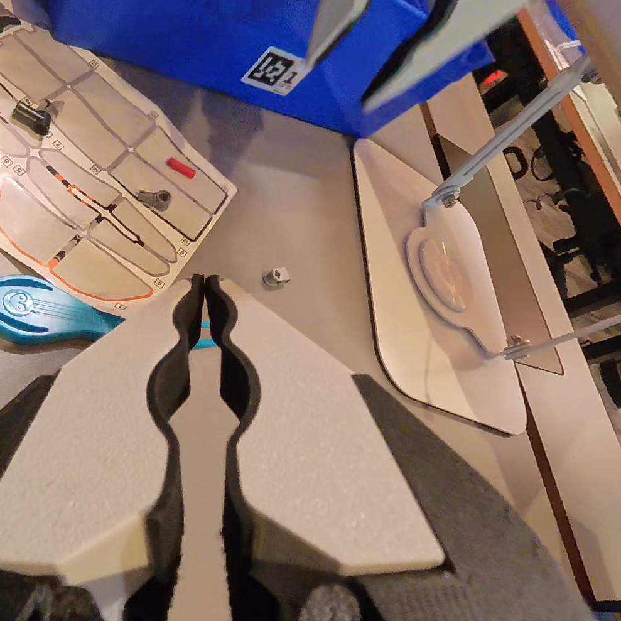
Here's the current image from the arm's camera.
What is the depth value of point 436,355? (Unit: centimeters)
37.3 centimeters
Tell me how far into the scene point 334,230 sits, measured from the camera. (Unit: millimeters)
357 millimeters
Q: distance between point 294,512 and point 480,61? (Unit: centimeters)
38.8 centimeters
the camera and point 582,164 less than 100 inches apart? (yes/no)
yes
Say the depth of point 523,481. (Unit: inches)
15.4 inches
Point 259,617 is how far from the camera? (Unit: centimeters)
19.3 centimeters
